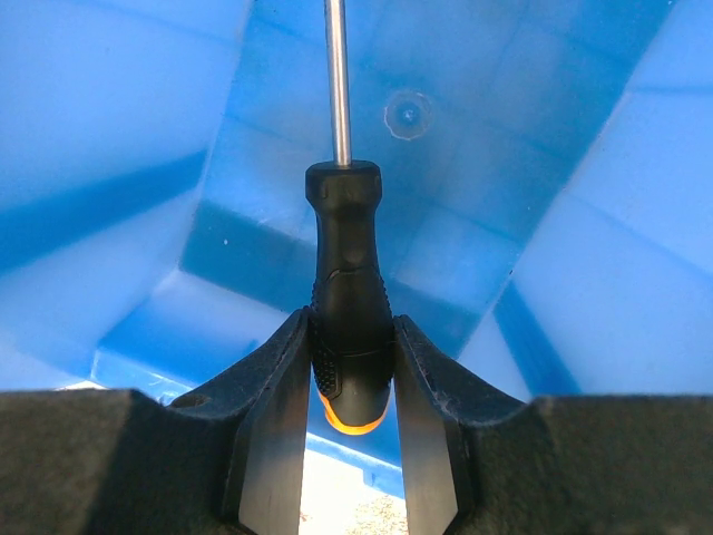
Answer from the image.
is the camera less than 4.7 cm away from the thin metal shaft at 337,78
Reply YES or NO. NO
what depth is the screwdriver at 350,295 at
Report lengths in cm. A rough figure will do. 12 cm
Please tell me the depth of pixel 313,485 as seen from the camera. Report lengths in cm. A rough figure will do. 23 cm
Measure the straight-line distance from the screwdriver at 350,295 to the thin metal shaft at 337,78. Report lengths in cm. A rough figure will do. 6 cm
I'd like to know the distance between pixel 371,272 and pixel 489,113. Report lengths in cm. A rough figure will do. 8 cm
